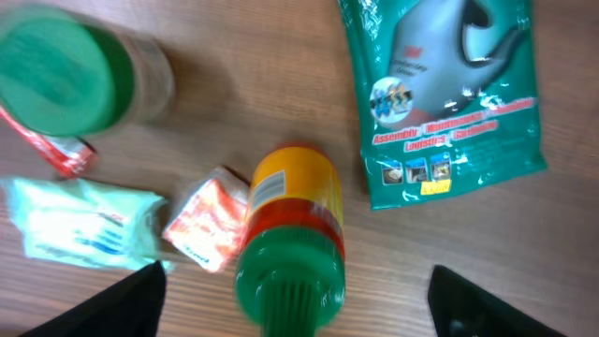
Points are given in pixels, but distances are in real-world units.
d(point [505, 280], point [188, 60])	33.8 cm
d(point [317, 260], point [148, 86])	15.5 cm
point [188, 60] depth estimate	23.0 cm
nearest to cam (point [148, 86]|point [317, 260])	point [317, 260]
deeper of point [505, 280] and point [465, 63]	point [505, 280]
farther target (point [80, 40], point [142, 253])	point [142, 253]
